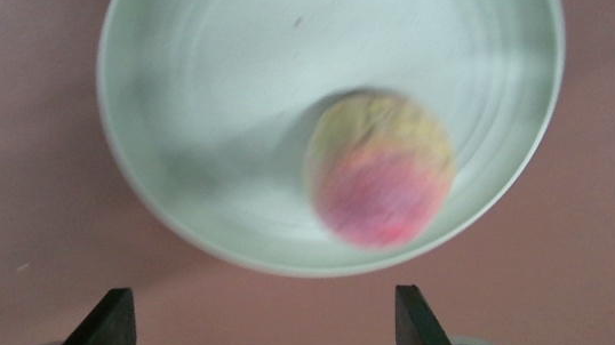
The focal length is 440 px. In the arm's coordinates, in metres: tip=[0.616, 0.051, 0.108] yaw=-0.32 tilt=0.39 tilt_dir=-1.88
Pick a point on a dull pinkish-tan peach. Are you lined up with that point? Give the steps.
Dull pinkish-tan peach: pixel (378, 162)
Going straight down, the gripper lands at: (272, 149)
Gap right in the picture: about 0.052 m
Gap up in the picture: about 0.014 m (measured in the arm's xy plane; from this camera angle, the point appears below the landing spot)
Picture right, in the arm's axes = (cos(yaw), sin(yaw)) = (cos(-0.32), sin(-0.32)) = (0.949, -0.315)
Picture up, in the arm's axes = (-sin(yaw), cos(yaw)) = (0.315, 0.949)
Move = gap right * picture right + gap up * picture up = 0.052 * (0.949, -0.315) + 0.014 * (0.315, 0.949) = (0.054, -0.003) m
Target = tip + move = (0.616, 0.051) + (0.054, -0.003) = (0.670, 0.048) m
Length of the move = sqrt(0.054^2 + (-0.003)^2) = 0.054 m
Lined up (within 0.02 m)? 0.054 >= 0.02, so no
